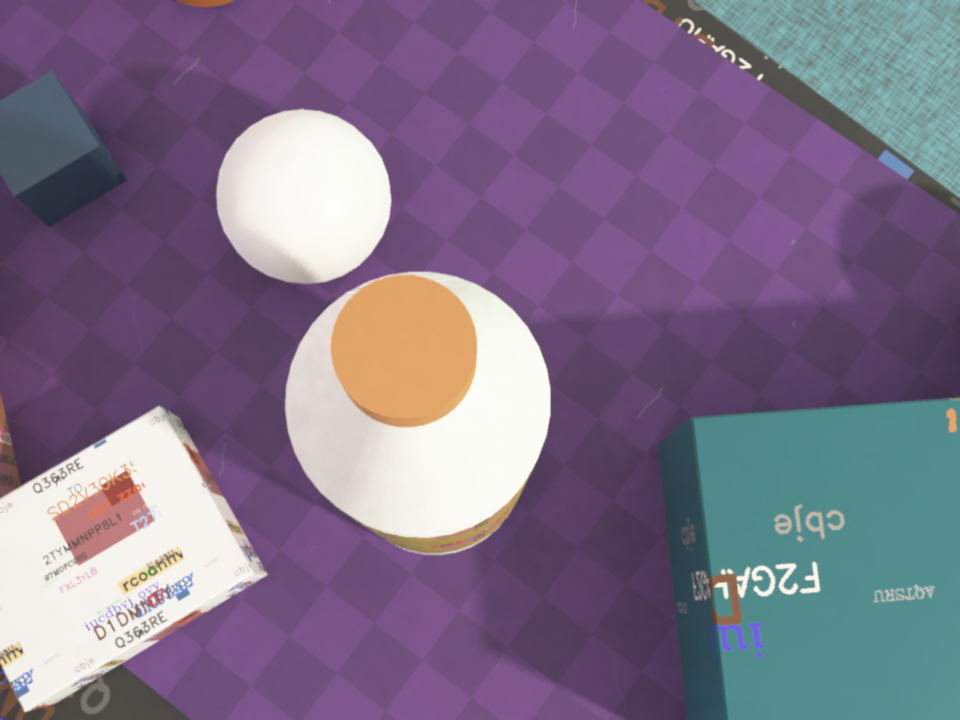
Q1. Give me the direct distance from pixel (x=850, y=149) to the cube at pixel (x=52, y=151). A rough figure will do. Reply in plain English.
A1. Around 31 cm.

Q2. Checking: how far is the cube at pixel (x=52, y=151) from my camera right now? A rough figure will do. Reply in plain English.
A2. It's about 43 cm away.

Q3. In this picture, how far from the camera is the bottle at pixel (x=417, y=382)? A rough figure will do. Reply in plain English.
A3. Around 23 cm.

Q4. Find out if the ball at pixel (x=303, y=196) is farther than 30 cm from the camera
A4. yes

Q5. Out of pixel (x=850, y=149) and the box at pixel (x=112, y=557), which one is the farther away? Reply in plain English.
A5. That's pixel (x=850, y=149).

